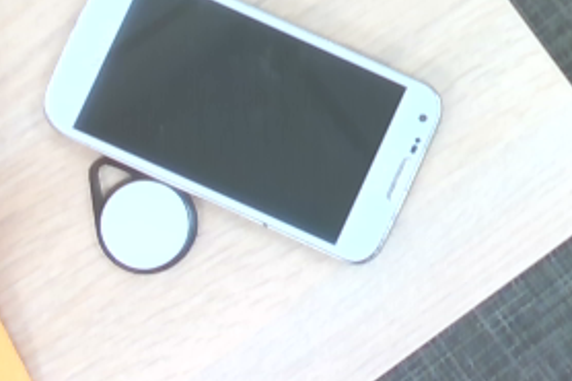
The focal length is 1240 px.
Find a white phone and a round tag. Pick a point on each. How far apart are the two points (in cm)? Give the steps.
White phone: pixel (245, 112), depth ≈ 43.2 cm
Round tag: pixel (147, 223), depth ≈ 43.5 cm
Difference in the image plane ≈ 5.2 cm
Depth difference = 43.5 − 43.2 = 0.3 cm
Total distance = √(difference in the image plane² + depth difference²) = √(5.2² + 0.3²) = 5.2 cm
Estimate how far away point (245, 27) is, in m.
0.434
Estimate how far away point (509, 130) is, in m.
0.438
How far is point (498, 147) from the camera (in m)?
0.437
